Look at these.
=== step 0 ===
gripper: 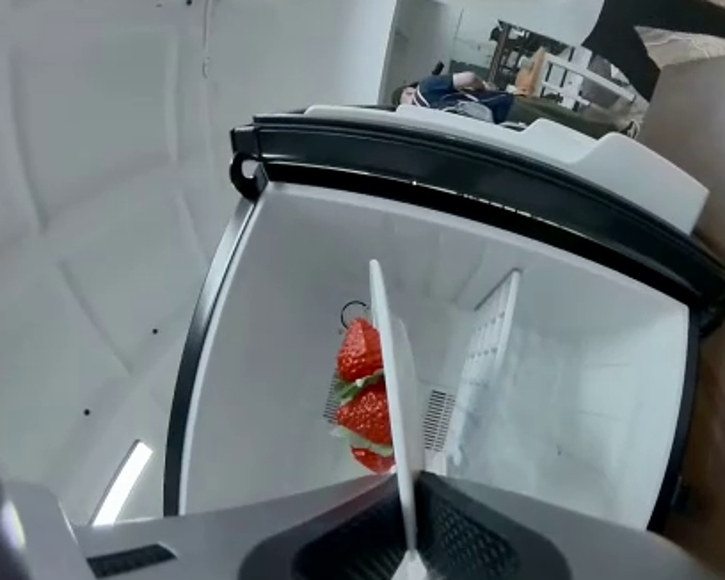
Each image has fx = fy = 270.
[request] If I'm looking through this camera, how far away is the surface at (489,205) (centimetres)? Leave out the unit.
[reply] 19.9
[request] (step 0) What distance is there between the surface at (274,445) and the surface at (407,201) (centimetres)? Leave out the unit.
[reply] 33.1
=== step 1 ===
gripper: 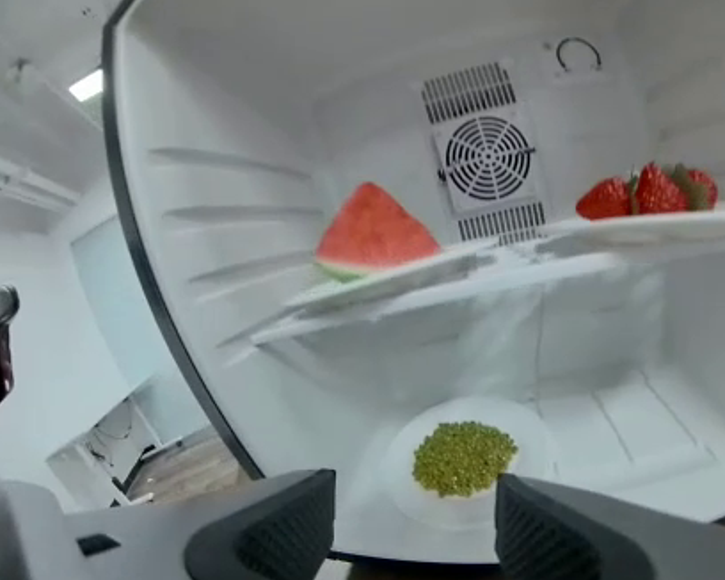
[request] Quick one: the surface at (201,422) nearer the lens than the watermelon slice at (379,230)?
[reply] no
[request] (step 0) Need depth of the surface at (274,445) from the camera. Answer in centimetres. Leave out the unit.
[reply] 31.9
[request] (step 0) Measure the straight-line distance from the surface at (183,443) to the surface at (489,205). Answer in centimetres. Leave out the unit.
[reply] 32.3
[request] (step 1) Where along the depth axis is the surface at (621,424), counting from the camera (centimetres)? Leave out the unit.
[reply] 15.0
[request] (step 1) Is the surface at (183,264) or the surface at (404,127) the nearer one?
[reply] surface at (183,264)
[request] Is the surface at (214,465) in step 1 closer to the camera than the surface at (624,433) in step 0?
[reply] no
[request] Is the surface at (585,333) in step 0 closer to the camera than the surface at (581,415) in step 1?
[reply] no
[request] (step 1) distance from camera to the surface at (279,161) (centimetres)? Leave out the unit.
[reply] 25.3
